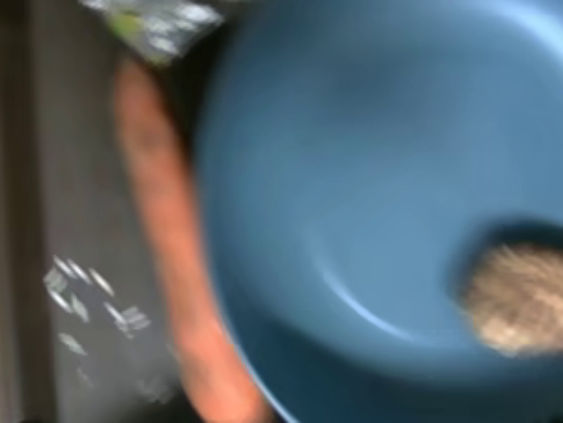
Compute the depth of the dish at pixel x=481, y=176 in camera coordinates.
24.3 cm

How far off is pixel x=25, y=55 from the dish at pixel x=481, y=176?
17.8 cm

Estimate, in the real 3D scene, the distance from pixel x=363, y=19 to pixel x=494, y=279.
11.1 cm

